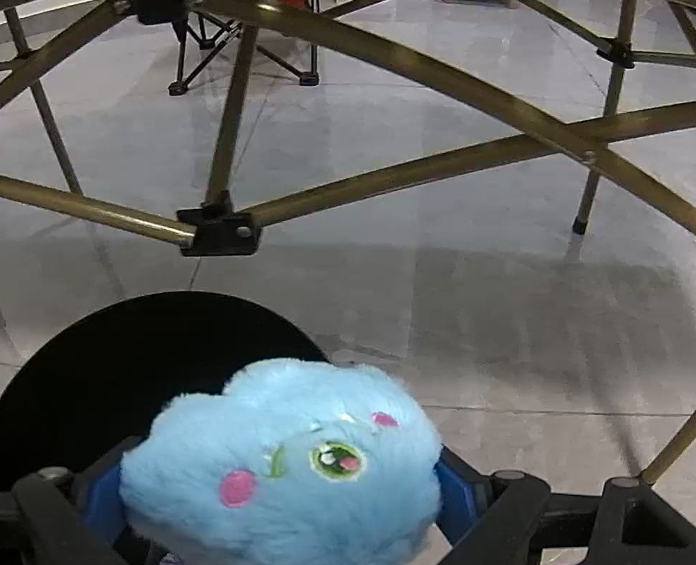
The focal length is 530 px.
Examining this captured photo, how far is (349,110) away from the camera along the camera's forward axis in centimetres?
104.4

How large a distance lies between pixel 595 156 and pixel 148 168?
33.59 inches

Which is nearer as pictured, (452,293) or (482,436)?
(482,436)

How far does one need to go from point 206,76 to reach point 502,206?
801 millimetres

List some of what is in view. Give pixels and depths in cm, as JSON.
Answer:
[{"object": "bin", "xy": [108, 370], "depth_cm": 33.2}, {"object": "fluffy blue plush toy", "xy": [288, 476], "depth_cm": 10.0}]

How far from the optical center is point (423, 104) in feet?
3.480

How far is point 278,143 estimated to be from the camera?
0.960m

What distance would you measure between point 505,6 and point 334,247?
4.655 ft

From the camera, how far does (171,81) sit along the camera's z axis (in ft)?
3.936

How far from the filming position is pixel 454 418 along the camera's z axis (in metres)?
0.561

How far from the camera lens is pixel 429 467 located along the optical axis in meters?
0.112

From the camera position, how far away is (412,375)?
0.600m

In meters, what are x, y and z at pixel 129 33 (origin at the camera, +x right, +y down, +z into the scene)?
(-0.702, -0.855, 1.538)

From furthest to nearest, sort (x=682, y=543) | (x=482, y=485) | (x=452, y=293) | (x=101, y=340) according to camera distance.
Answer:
(x=452, y=293) → (x=101, y=340) → (x=482, y=485) → (x=682, y=543)

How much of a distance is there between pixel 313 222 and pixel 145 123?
522 mm

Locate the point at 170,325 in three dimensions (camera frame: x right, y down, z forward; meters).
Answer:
(-0.115, 0.028, 0.331)

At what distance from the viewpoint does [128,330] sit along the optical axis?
1.064 feet

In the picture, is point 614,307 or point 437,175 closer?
point 437,175
